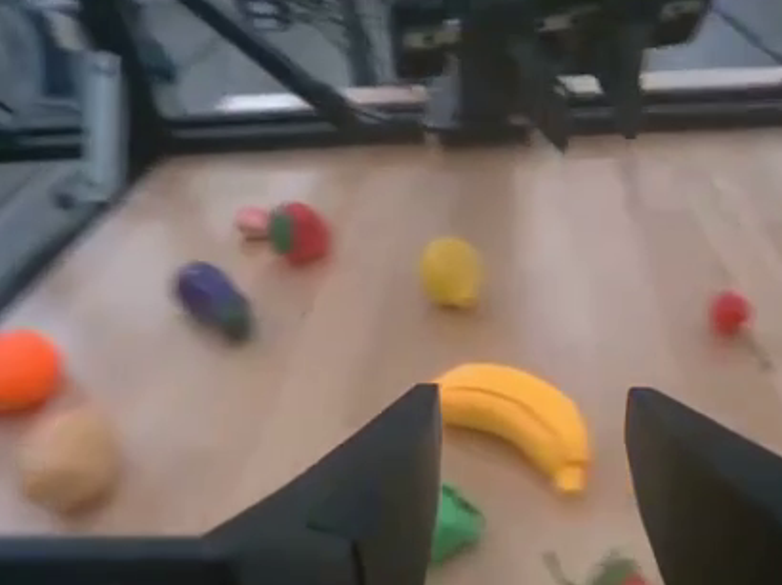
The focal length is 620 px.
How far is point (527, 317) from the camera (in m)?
0.41
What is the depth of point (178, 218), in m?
0.56
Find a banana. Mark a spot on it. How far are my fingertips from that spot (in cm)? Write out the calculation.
Where the fingertips would meet: pixel (530, 431), depth ≈ 10.9 cm
Banana: pixel (519, 410), depth ≈ 30.6 cm
Ahead = object depth - fingertip depth = 30.6 - 10.9 = 19.7 cm
Right of the fingertips ≈ 1.4 cm
Down from the fingertips ≈ 2.3 cm
Total distance = √(ahead² + right² + down²) = √(19.7² + 1.4² + 2.3²) = 19.9 cm
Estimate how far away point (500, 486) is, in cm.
30.2
